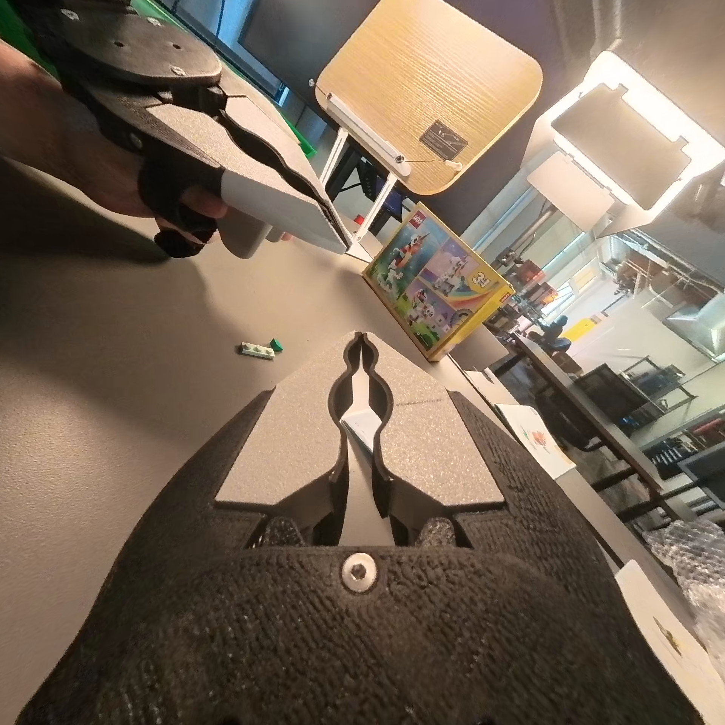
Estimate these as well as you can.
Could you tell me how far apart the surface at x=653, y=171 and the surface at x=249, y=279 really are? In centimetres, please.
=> Around 52.9 cm
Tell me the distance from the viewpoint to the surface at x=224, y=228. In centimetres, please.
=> Around 17.5 cm
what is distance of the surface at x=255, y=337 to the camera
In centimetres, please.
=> Around 23.0 cm
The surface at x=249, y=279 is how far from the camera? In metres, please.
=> Around 0.282 m
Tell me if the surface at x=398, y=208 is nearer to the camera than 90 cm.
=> No
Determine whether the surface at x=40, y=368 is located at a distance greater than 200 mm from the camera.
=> No
